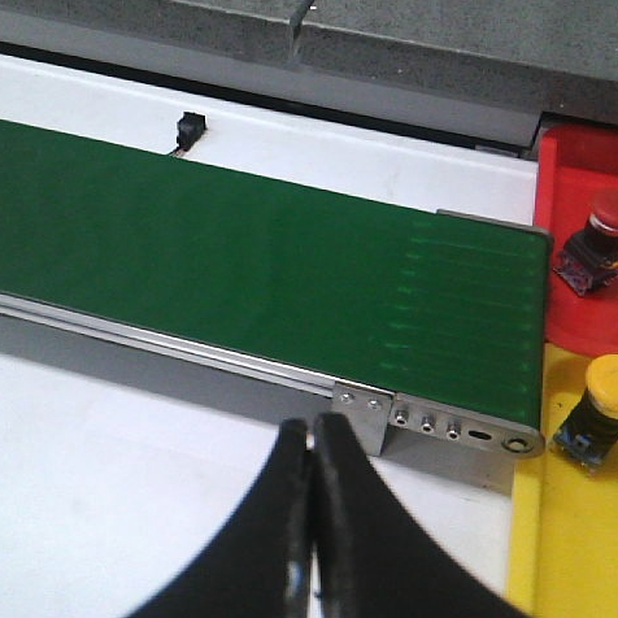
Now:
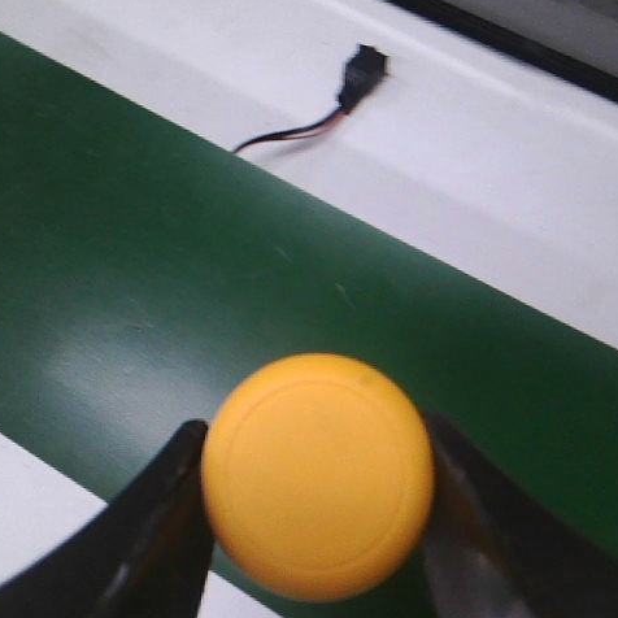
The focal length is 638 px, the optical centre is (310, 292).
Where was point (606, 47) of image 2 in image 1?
[332, 91]
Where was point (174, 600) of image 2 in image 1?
on the gripper
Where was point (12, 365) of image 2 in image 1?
out of view
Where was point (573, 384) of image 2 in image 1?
[332, 213]
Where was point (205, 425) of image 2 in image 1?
on the gripper
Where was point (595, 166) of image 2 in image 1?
[344, 155]
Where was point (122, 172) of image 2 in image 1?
[48, 164]
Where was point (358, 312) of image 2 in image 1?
[207, 203]
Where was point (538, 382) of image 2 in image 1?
[313, 216]
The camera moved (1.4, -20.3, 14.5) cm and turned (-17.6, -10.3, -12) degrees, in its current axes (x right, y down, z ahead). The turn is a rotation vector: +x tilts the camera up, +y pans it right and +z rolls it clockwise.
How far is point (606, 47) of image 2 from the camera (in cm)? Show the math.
Match in image 1: (332, 91)
Lens distortion: small
Without the rotation = (332, 91) rotated by (17.6, 10.3, 12) degrees = (536, -141)
Shift in y = -141 - 47 = -188 px
Pixels from centre = -141 - 292 = -433 px
Depth = (focal length · move down - pixels from centre · move ahead) / shift = (638 · (-20.3) - (-433) · 14.5) / (-188) = (-12951.4 - (-6278.5)) / (-188) = -6672.9 / (-188) = 35.5 cm
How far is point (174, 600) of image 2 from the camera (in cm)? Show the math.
Match in image 1: it moves with the camera, so can't triangulate
Depth by eye ≈ 8.3 cm
